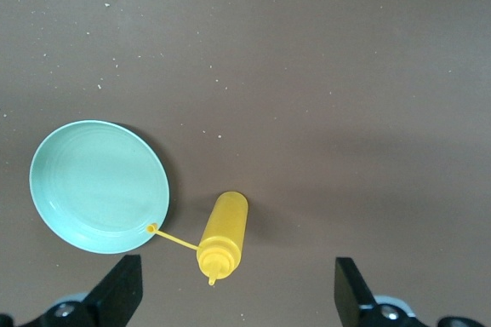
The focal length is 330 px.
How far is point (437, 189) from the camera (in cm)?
47.1
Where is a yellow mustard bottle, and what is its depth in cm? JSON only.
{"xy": [220, 245], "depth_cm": 34.6}
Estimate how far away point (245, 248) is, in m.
0.50
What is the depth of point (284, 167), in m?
0.47
